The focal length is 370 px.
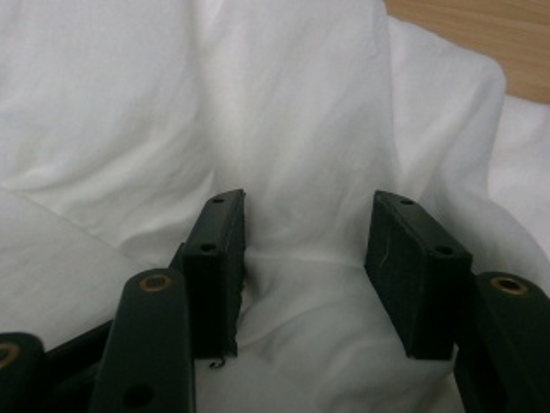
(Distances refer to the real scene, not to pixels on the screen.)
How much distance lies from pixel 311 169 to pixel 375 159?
0.066 ft

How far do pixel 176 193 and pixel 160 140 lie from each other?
21mm

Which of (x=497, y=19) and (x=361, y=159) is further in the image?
(x=497, y=19)

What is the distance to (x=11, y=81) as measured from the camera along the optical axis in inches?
5.75

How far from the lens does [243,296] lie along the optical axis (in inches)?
4.13

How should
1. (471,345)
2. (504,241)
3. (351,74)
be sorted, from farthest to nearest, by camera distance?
(351,74)
(504,241)
(471,345)

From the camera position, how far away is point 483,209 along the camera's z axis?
101mm

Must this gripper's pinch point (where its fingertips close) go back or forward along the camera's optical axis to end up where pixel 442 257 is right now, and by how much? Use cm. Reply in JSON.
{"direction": "back", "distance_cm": 4.1}

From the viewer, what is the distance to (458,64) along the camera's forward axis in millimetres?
139

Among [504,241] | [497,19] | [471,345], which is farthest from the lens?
[497,19]

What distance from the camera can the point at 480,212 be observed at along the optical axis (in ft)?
0.33

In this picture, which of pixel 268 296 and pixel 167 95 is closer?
pixel 268 296

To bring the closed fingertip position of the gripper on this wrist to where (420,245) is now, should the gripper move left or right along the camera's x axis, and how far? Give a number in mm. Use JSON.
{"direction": "right", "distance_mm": 21}

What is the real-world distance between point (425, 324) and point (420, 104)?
8.3 cm

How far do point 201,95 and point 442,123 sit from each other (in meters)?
0.08

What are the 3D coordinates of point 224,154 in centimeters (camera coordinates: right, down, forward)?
(-1.7, -1.8, 12.6)

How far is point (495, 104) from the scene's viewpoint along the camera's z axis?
0.13 metres

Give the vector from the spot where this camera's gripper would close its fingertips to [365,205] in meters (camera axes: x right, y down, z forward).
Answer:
(0.020, -0.007, 0.001)

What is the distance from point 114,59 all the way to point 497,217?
144 mm

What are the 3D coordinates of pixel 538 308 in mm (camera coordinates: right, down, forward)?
(44, 17, 62)

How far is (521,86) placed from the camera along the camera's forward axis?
16.1 centimetres

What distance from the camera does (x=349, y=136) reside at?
0.392 ft

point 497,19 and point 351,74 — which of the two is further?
point 497,19

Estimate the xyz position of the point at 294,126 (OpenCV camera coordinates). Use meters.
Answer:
(0.006, -0.026, 0.123)

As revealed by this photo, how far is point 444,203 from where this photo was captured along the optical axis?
0.357ft

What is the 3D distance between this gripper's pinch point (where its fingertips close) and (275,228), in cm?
0.8

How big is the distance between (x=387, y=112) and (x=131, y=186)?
88 mm
